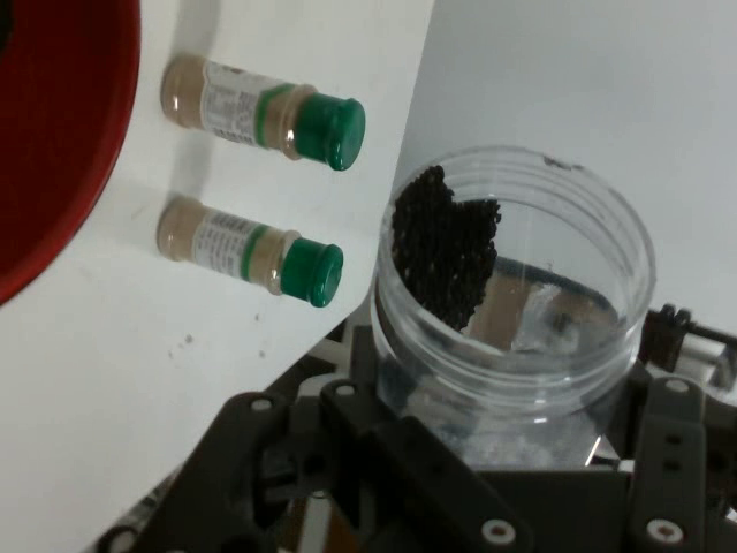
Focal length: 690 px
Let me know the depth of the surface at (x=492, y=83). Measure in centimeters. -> 91.4 centimeters.
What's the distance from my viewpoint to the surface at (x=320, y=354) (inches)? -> 49.3 inches.
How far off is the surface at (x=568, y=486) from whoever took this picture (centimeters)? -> 11.4 centimeters.
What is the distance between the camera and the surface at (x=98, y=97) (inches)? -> 9.5 inches.
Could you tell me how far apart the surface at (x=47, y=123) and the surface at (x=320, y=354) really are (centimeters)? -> 102.9 centimeters.
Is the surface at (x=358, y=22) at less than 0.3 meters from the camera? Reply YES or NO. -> NO.
